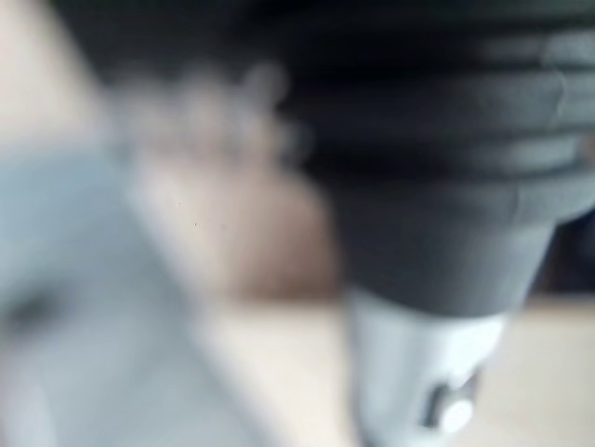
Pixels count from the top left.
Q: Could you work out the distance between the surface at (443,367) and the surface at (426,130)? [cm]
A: 7.8
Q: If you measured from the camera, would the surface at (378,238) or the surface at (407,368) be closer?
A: surface at (378,238)
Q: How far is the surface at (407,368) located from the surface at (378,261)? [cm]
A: 5.8
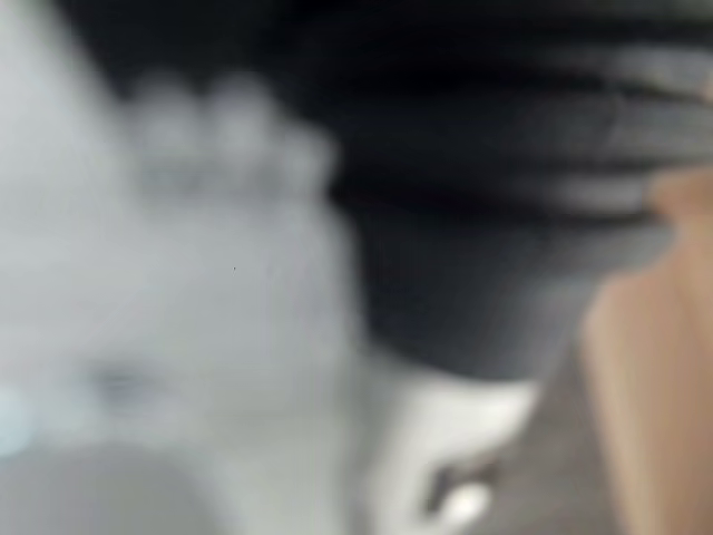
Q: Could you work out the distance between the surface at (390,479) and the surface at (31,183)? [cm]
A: 26.1
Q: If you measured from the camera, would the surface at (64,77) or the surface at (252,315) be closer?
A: surface at (64,77)
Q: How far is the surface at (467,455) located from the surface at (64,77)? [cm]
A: 28.6
